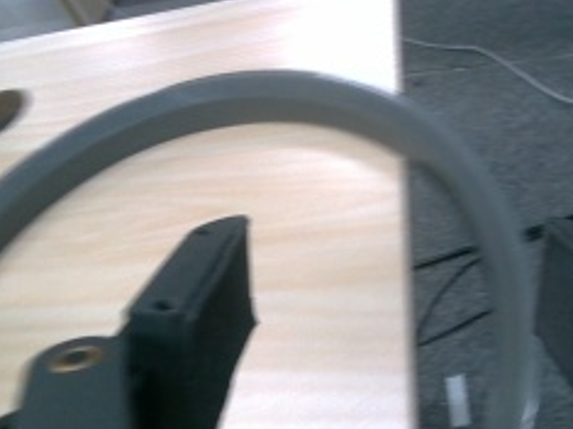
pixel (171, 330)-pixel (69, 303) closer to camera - Pixel (171, 330)
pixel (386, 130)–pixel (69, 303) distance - 0.15 m
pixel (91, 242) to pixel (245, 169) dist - 0.08 m
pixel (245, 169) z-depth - 0.25 m
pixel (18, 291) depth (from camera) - 0.25 m
